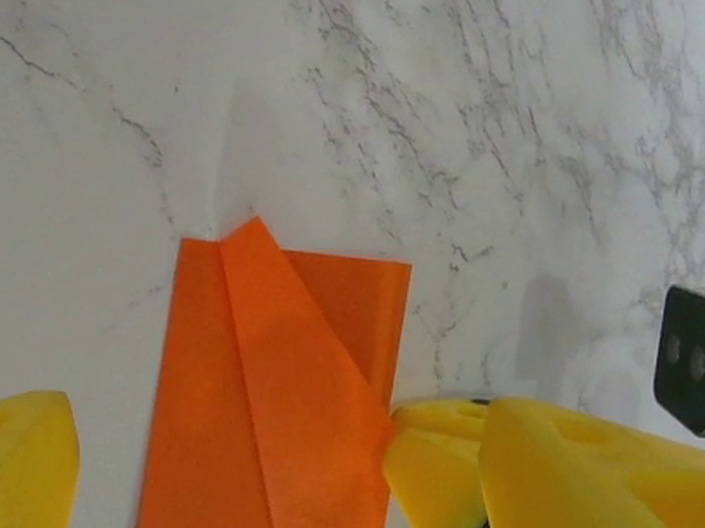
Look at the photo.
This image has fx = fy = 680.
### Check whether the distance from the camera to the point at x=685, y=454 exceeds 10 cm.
no

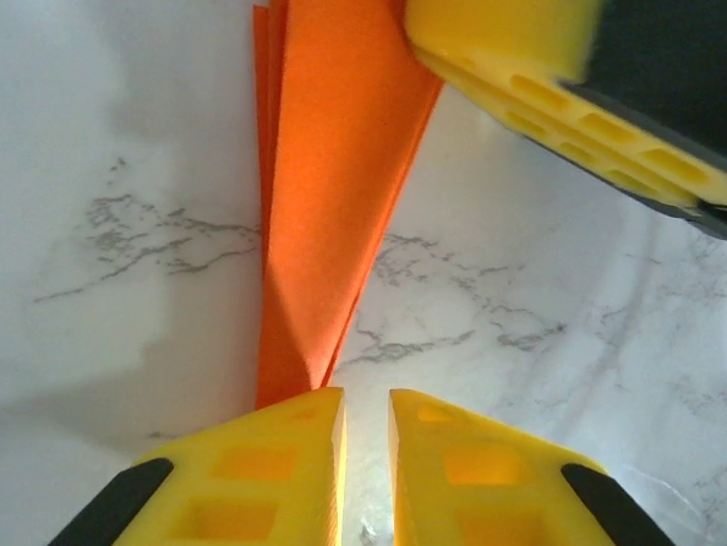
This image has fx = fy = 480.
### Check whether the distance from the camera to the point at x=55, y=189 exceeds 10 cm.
no

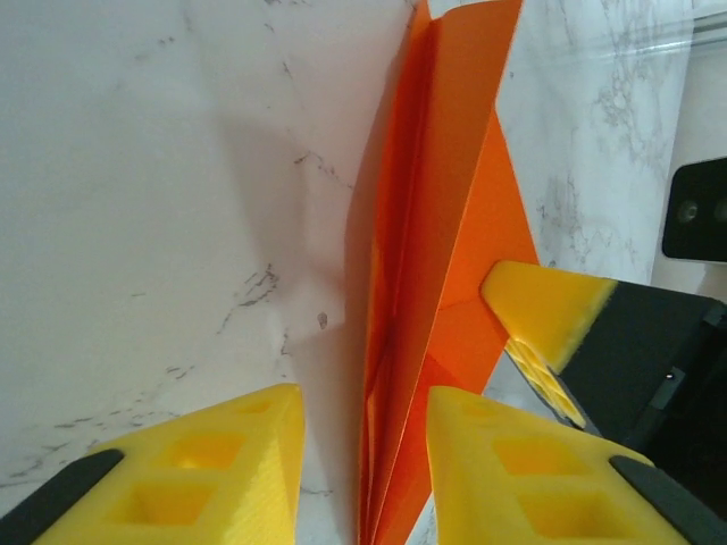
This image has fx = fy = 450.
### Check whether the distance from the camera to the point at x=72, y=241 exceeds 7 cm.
yes

